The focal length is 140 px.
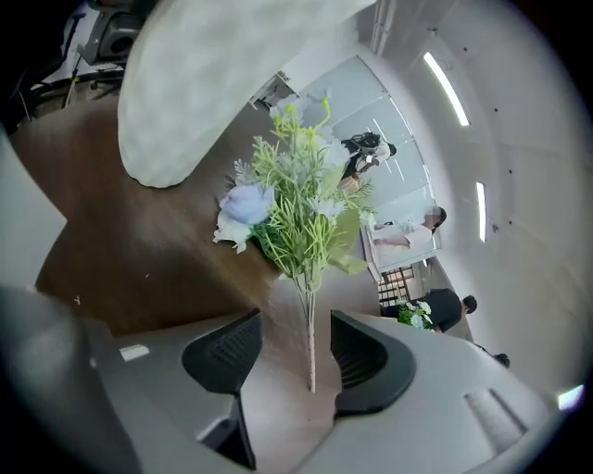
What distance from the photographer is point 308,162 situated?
94mm

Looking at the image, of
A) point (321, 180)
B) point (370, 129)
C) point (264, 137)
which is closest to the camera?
point (321, 180)

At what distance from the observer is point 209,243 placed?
0.327 feet

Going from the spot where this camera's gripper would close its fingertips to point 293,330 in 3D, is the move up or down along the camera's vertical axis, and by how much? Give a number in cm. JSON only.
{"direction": "down", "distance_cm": 4.5}

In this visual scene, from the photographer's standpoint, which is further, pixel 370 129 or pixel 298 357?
pixel 370 129

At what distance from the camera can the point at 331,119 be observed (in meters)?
2.401

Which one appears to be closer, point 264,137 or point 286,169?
point 286,169

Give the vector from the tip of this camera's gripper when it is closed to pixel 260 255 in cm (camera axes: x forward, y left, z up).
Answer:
(3.0, 2.9, 3.7)

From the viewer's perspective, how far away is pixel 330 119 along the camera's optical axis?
2.409 metres

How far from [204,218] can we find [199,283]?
2.02 inches

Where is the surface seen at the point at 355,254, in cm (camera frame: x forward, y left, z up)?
(44.2, -19.4, -4.8)

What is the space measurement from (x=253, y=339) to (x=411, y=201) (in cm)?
394.7

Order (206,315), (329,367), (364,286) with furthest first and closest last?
(364,286)
(329,367)
(206,315)

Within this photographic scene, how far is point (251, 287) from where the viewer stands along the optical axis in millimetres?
116

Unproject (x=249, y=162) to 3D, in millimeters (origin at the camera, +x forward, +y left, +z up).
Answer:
(173, 65, 106)

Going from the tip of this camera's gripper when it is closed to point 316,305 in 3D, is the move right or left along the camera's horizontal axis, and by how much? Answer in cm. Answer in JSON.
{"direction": "right", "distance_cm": 3.4}

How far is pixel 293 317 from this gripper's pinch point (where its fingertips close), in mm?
48

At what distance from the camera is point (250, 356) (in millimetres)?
76

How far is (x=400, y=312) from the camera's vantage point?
1.059ft

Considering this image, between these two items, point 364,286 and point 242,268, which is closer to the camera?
point 242,268

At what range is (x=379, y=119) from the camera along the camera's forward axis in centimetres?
209.6

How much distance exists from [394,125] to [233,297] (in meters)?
3.708

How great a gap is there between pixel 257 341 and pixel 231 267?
6.1 centimetres

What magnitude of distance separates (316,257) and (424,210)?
4.144 meters

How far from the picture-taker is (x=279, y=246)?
114 millimetres

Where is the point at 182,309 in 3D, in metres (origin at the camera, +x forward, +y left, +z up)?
(0.068, 0.072, -0.044)

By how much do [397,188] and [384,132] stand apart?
1.256 meters
